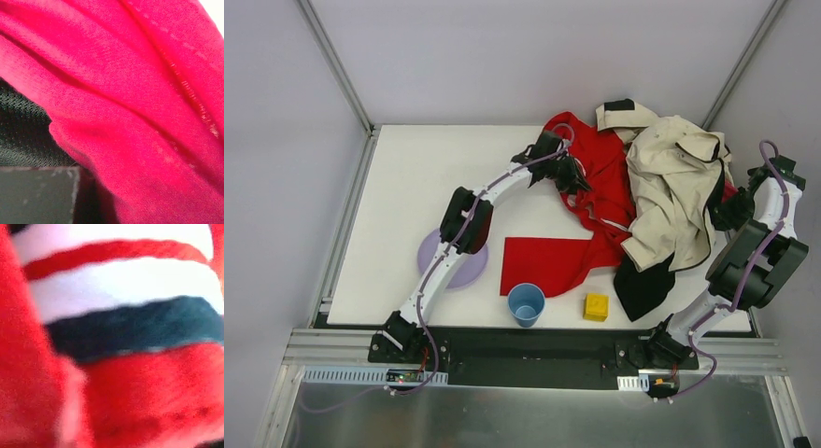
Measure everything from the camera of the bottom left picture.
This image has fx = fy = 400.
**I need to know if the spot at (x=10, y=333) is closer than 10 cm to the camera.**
yes

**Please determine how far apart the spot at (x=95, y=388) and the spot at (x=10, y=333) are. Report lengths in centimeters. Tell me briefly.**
~2.1 cm

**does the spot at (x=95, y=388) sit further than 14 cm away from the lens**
no

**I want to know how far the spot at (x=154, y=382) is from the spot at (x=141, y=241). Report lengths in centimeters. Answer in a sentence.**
The distance is about 3.1 cm.

